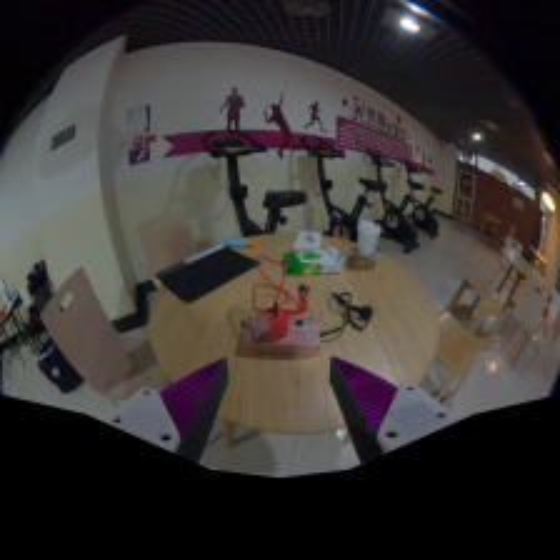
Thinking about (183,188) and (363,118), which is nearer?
(183,188)

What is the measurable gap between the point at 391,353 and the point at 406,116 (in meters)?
5.16

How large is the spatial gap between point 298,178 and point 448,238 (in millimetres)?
3636

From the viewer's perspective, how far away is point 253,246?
3.072ft

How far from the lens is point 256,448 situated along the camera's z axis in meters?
0.88

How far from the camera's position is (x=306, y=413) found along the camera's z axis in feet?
1.07

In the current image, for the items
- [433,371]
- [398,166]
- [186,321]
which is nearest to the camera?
[186,321]

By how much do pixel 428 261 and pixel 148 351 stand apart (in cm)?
339.6

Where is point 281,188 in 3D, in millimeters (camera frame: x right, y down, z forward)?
(11, -1053, 2400)

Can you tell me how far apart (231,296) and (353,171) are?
10.227 feet

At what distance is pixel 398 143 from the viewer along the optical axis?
325.9 cm

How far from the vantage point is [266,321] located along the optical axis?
1.608 ft

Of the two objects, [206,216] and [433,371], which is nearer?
[433,371]

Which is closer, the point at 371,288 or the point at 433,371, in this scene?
the point at 371,288

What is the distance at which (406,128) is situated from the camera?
126.57 inches

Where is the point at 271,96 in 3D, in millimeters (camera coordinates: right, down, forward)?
(-98, -1977, 1727)

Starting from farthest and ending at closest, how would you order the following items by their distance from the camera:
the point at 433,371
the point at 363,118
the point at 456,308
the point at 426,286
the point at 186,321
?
the point at 363,118, the point at 426,286, the point at 456,308, the point at 433,371, the point at 186,321

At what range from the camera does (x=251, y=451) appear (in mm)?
860

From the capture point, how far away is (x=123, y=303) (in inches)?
57.02

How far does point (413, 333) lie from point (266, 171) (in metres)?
2.22

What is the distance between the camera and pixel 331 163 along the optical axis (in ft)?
8.59

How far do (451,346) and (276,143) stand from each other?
2403 mm

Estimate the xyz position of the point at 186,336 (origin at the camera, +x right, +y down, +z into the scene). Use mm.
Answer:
(-225, 136, 478)
